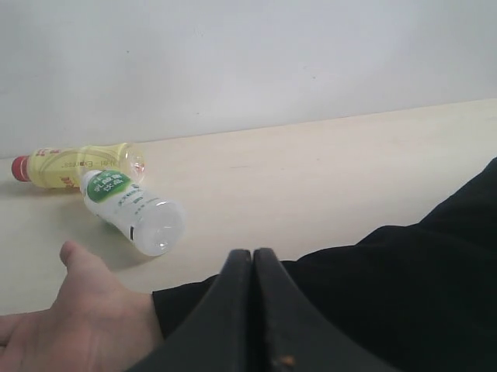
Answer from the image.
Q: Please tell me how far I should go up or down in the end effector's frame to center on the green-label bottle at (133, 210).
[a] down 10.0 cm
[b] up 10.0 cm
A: a
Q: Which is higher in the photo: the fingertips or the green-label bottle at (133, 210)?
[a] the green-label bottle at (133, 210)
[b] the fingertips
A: a
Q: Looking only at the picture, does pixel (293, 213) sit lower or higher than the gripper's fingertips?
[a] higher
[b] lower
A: a
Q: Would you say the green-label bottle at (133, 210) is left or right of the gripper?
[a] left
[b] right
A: a
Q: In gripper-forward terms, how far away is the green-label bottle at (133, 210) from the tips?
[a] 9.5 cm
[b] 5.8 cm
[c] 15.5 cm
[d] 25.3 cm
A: d
